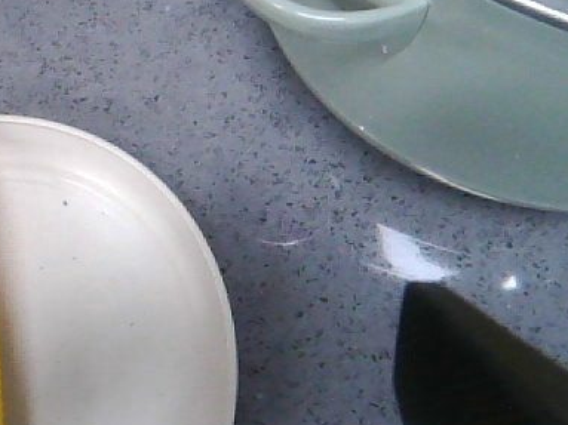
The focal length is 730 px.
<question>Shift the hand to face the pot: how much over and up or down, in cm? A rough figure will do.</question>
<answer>9 centimetres right and 2 centimetres up</answer>
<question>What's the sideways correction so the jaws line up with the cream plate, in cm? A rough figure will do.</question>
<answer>3 centimetres left</answer>
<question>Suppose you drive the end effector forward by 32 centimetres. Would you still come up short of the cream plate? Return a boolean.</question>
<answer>false</answer>
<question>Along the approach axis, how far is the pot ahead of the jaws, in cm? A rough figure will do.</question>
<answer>10 centimetres</answer>
